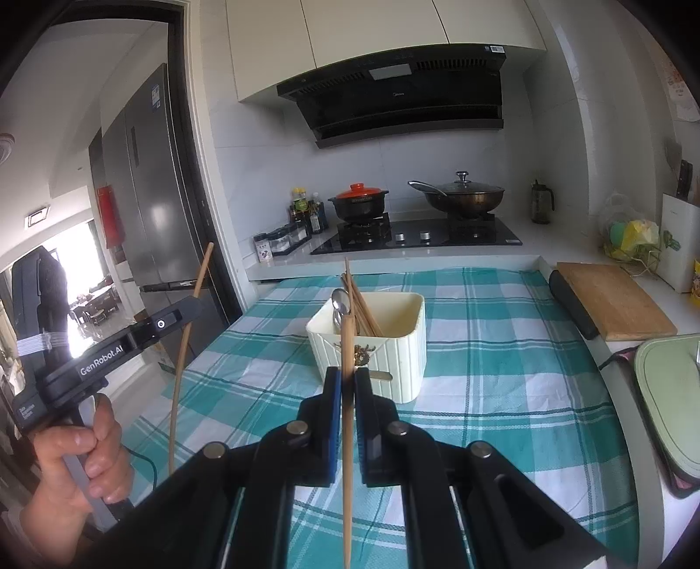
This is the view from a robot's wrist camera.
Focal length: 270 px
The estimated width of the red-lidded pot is 199 mm.
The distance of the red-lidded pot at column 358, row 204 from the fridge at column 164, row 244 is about 906 mm.
